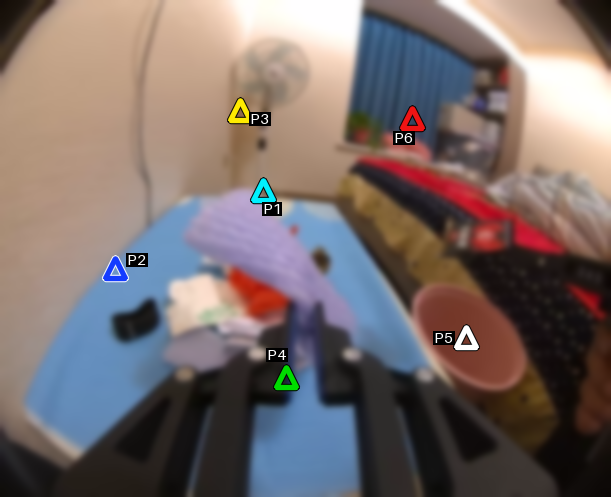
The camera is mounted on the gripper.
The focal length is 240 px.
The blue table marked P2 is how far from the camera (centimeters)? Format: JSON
{"estimate_cm": 28.1}
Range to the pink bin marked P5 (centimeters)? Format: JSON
{"estimate_cm": 38.9}
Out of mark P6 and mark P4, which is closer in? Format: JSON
{"estimate": "mark P4"}
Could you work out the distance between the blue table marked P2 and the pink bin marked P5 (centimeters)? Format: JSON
{"estimate_cm": 66.9}
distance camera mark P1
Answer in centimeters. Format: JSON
{"estimate_cm": 164.8}
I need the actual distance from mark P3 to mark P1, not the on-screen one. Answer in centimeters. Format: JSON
{"estimate_cm": 60.6}
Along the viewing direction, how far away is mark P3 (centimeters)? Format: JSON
{"estimate_cm": 135.0}
